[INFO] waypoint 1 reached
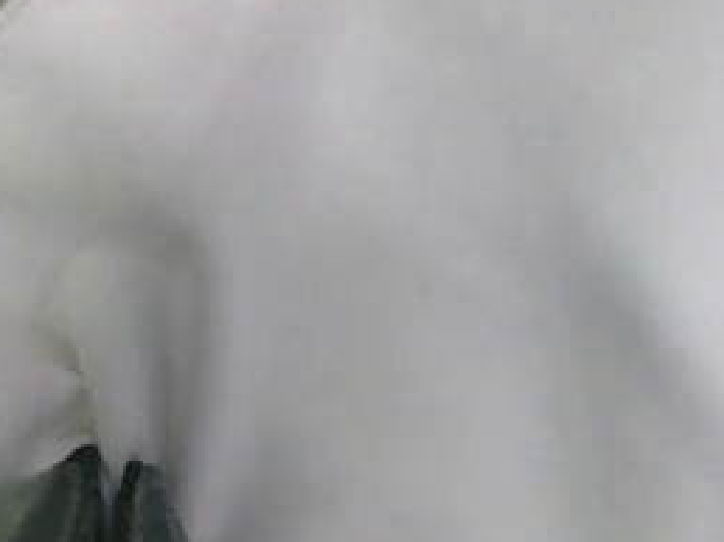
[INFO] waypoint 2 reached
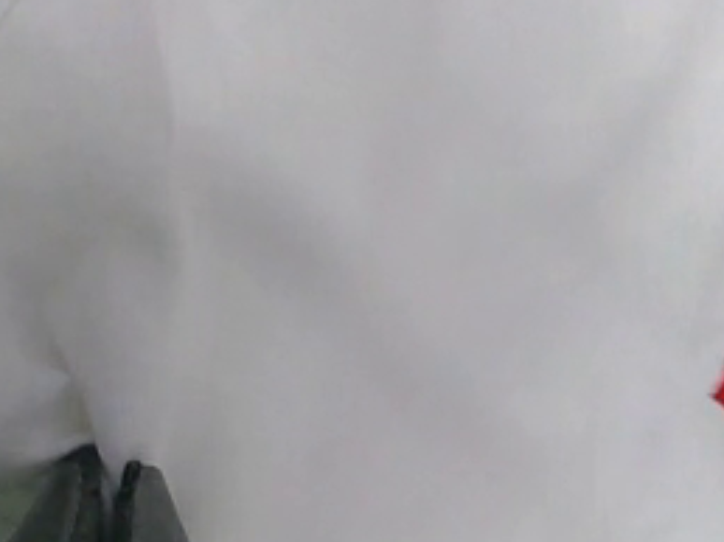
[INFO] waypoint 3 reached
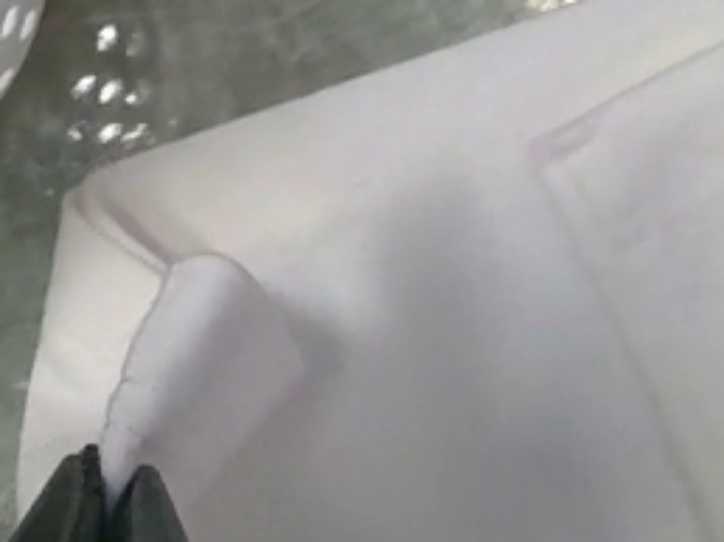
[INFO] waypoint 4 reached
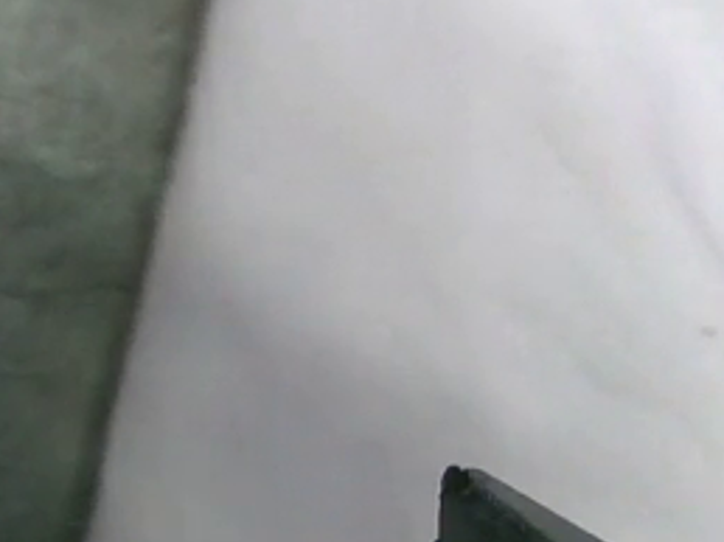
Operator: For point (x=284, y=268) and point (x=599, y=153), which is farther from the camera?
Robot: point (x=599, y=153)
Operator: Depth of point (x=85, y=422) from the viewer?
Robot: 6.3 inches
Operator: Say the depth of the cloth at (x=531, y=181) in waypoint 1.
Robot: 6.1 inches
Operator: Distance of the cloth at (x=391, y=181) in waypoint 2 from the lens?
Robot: 9.0 inches
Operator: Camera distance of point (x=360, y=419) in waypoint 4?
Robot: 7.3 inches
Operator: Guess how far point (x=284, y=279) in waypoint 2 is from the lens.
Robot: 8.9 inches
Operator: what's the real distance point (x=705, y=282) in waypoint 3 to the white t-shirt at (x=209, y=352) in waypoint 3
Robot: 3.4 inches
